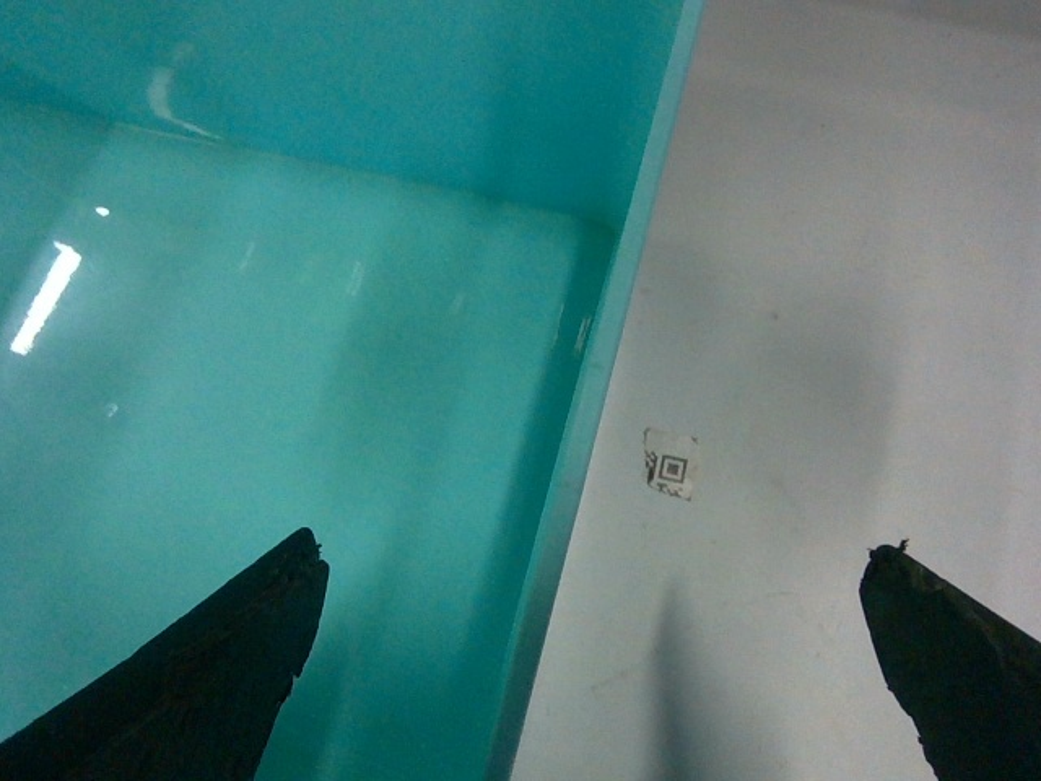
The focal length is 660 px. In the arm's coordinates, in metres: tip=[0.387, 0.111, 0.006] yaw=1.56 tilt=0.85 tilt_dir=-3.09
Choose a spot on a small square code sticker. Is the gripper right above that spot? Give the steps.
Small square code sticker: at (667, 467)
Going straight down, the gripper lands at: (589, 586)
Gap right in the picture ≈ 0.024 m
Gap up in the picture ≈ 0.035 m
Picture right, in the arm's axes = (cos(yaw), sin(yaw)) = (cos(1.56), sin(1.56)) = (0.011, 1.000)
Picture up, in the arm's axes = (-sin(yaw), cos(yaw)) = (-1.000, 0.011)
Move = gap right * picture right + gap up * picture up = 0.024 * (0.011, 1.000) + 0.035 * (-1.000, 0.011) = (-0.035, 0.024) m
Goal = tip + move = (0.387, 0.111) + (-0.035, 0.024) = (0.352, 0.135) m
Length of the move = sqrt((-0.035)^2 + 0.024^2) = 0.042 m
Lined up (within 0.02 m)? 0.042 >= 0.02, so no
